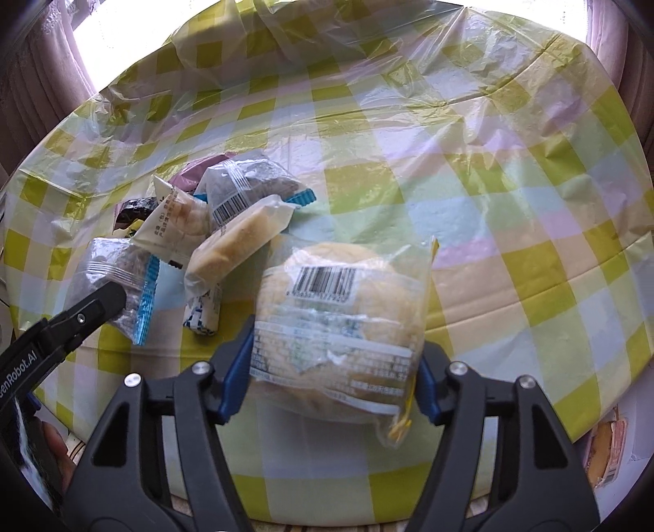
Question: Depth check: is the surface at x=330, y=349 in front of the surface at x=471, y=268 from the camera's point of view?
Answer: yes

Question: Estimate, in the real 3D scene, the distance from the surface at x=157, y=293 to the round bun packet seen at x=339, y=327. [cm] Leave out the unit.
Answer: 16.6

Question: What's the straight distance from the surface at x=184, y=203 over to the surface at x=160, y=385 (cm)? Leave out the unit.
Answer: 12.3

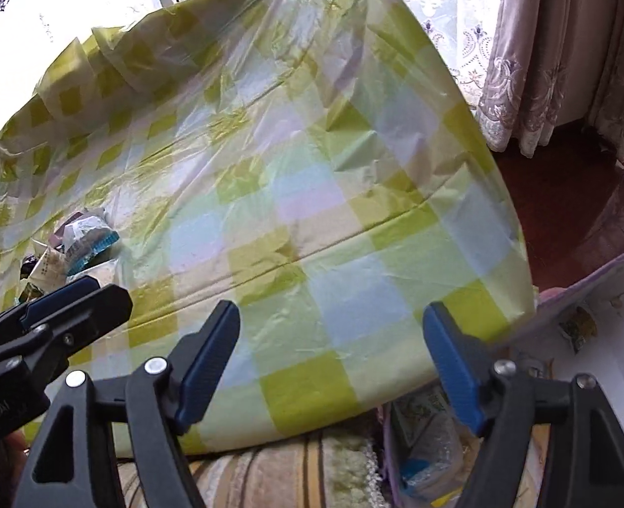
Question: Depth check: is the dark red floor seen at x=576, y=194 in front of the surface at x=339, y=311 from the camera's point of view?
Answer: no

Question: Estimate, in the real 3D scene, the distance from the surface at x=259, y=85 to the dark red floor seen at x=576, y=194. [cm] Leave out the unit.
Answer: 128.3

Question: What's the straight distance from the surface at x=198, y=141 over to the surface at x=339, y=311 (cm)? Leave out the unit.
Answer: 29.2

